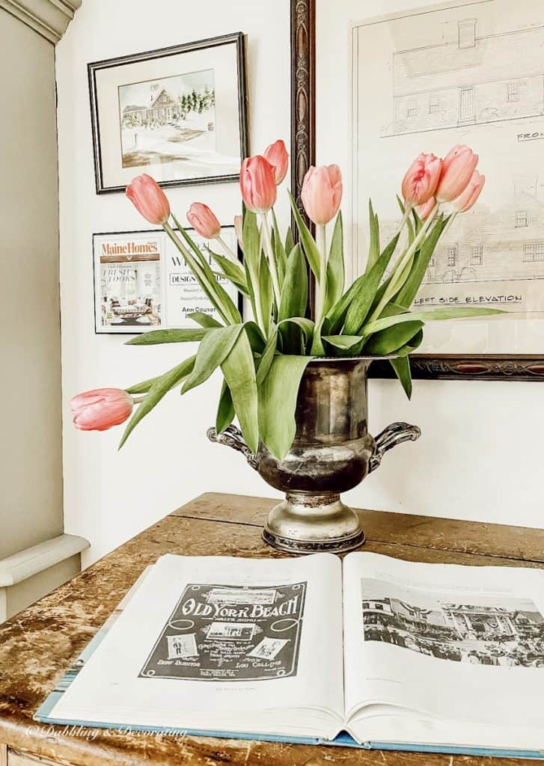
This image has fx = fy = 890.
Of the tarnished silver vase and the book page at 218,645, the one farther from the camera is the tarnished silver vase.
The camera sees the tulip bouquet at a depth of 102.0 centimetres.
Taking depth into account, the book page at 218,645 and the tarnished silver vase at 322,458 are 27.0 centimetres apart.
